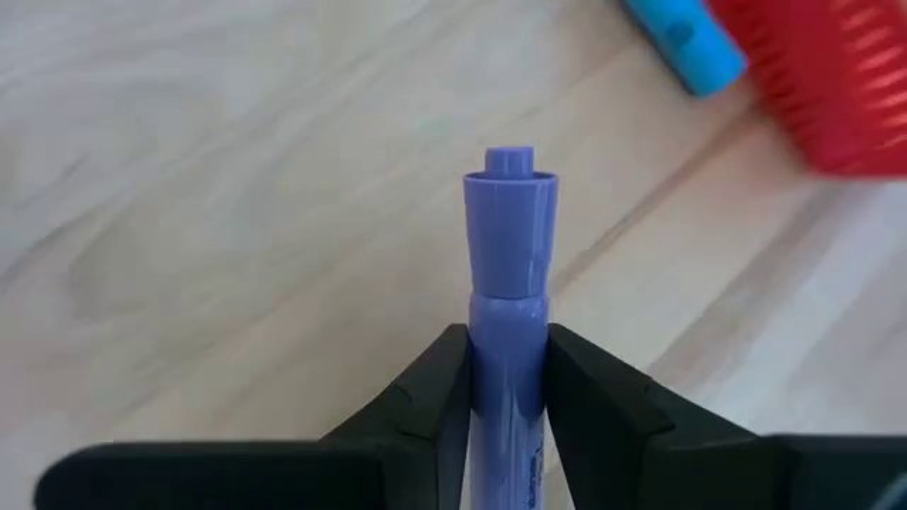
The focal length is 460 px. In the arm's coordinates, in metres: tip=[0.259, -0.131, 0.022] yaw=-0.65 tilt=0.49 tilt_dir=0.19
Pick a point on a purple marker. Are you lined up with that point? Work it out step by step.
Purple marker: at (506, 306)
Where the gripper would land: (499, 339)
Gap right in the image ≈ -0.008 m
Gap up in the image ≈ 0.010 m
Image right, in the arm's axes = (cos(yaw), sin(yaw)) = (cos(-0.65), sin(-0.65)) = (0.796, -0.605)
Image up, in the arm's axes = (-sin(yaw), cos(yaw)) = (0.605, 0.796)
Move = gap right · image right + gap up · image up = -0.008 · (0.796, -0.605) + 0.010 · (0.605, 0.796) = (0.000, 0.013) m
New position = tip + move = (0.259, -0.131) + (0.000, 0.013) = (0.259, -0.118) m
Length of the move = √(0.000² + 0.013²) = 0.013 m
Lined up (within 0.02 m)? 0.013 < 0.02, so yes
